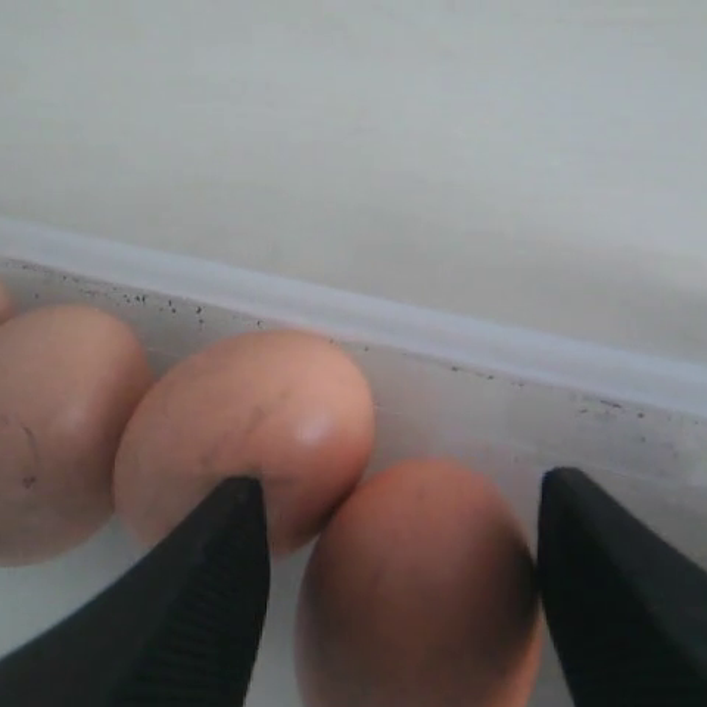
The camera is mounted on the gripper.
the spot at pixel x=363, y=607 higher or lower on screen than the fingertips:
lower
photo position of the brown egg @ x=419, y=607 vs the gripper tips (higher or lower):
lower
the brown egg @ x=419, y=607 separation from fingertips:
16mm
